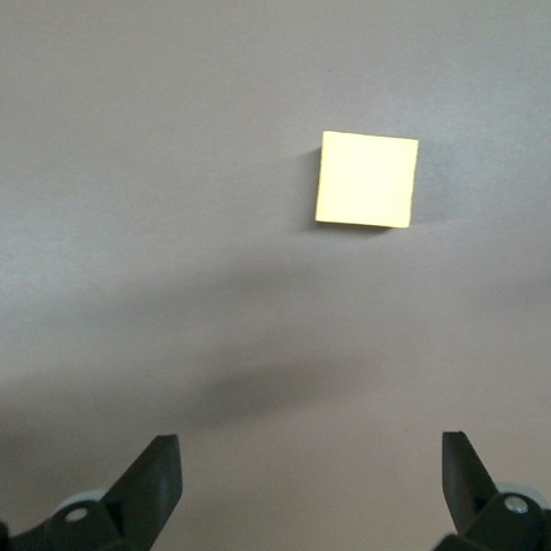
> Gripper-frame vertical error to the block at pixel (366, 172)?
113 mm up
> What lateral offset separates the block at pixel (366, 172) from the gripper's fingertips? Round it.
1 inch right
